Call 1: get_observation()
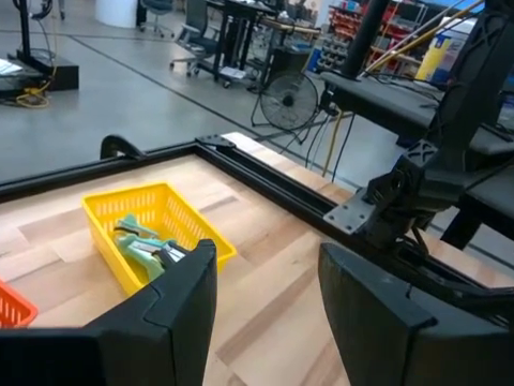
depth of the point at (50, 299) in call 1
0.322 m from the camera.

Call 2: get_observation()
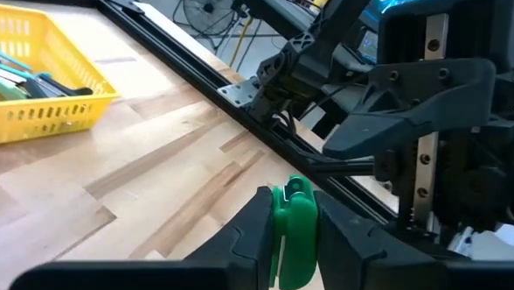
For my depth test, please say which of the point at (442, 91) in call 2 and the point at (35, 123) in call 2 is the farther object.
The point at (35, 123) in call 2 lies farther out.

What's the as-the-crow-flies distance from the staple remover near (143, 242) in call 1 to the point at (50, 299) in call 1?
I get 0.108 m.

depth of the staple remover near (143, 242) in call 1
Roughly 0.387 m.

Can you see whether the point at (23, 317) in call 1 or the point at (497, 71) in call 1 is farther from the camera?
That's the point at (497, 71) in call 1.

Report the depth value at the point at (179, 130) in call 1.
Its depth is about 2.877 m.

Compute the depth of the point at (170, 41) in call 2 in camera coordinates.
Around 0.567 m.

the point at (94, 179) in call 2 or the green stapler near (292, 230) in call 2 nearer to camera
The nearer one is the green stapler near (292, 230) in call 2.

